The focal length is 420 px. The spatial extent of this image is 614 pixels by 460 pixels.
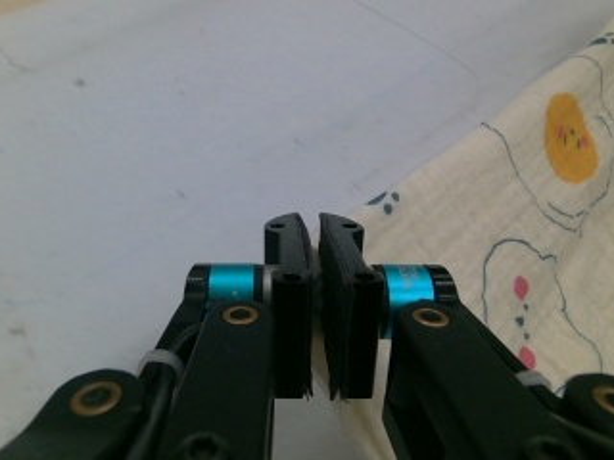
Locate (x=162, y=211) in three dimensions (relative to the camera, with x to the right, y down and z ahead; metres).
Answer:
(-0.065, -0.008, 0.181)

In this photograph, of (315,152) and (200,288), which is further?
(315,152)

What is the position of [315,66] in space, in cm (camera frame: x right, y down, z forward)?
(0.4, -9.9, 25.2)

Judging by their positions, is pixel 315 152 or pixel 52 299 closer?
pixel 52 299

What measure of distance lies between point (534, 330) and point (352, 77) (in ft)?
0.54

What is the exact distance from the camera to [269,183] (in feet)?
0.65

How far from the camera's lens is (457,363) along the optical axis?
0.06 m

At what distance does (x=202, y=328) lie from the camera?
2.65 inches

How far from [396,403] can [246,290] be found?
3.5cm

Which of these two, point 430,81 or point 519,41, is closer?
point 430,81

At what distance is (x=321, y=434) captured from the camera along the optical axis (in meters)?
0.14

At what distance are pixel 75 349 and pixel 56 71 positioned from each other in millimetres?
169

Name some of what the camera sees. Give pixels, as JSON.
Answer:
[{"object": "cloth", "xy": [553, 238]}]

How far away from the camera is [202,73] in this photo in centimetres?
23.8

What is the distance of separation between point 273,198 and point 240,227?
0.072ft

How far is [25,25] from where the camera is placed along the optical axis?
0.25 metres

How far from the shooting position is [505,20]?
30.7 centimetres

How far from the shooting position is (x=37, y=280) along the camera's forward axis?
156mm
